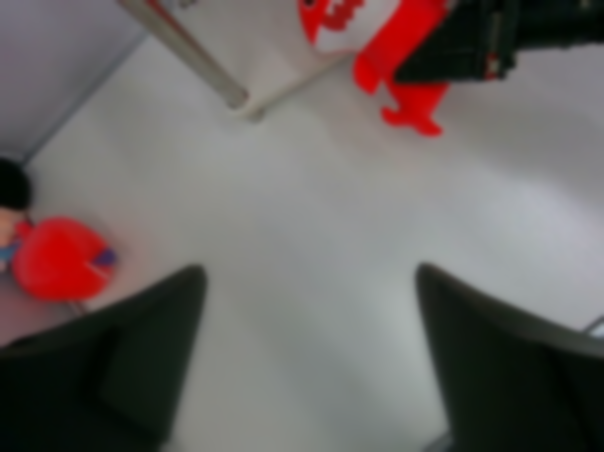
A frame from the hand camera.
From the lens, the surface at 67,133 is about 59.1 centimetres away.
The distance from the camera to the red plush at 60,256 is 46.9 centimetres.
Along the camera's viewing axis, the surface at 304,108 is 50.9 centimetres out.
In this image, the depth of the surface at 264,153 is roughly 51.8 centimetres.
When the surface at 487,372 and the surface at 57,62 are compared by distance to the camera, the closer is the surface at 487,372.
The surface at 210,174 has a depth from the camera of 53.4 centimetres.
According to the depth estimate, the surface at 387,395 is 46.4 centimetres from the camera.
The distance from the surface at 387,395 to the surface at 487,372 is 42.1 centimetres.
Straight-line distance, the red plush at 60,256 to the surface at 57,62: 29.4 centimetres.
